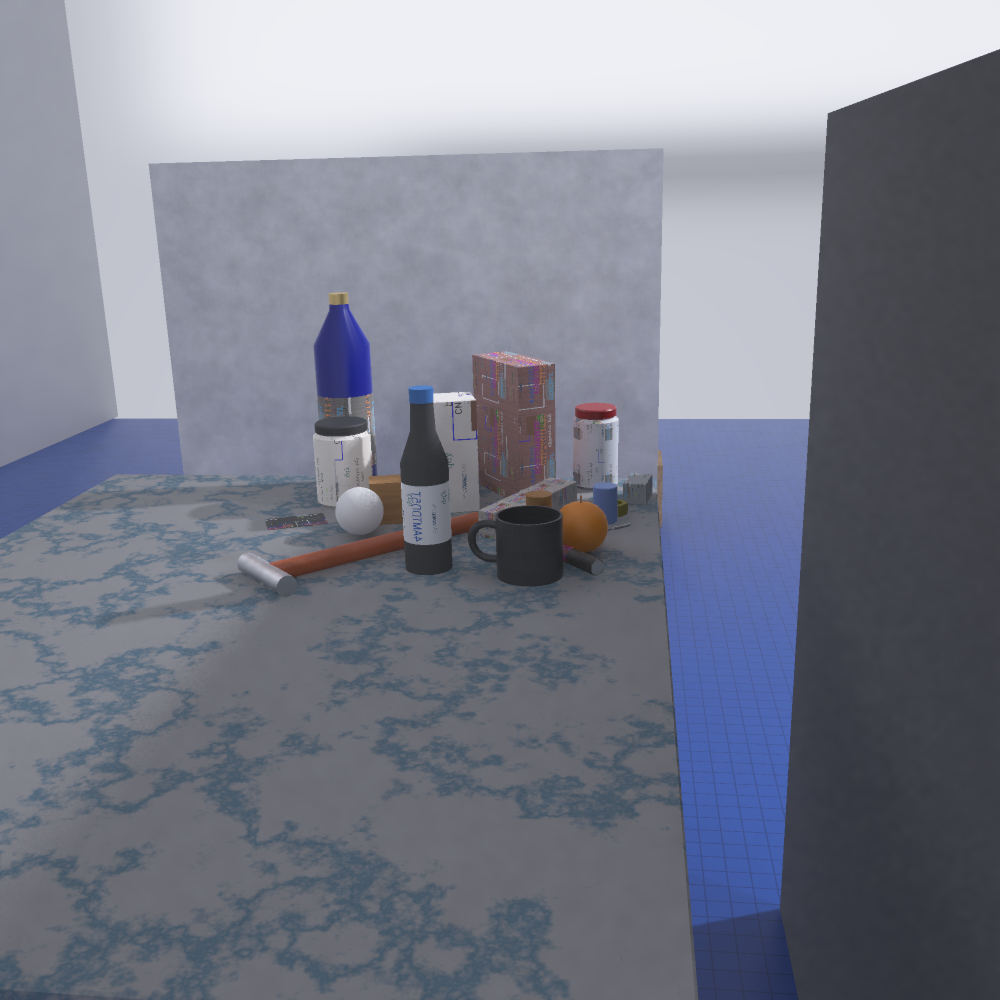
What's the z-distance of the surface at column 603, row 456 from the camera? Answer: That's 1.64m.
What's the z-distance of the box located at column 637, row 488 from the camera? Answer: That's 1.57m.
What's the z-distance of the jar located at column 341, row 457 from the camera? Answer: That's 1.57m.
What's the z-distance of the ball located at column 359, row 511 from the camera? Answer: That's 1.43m.
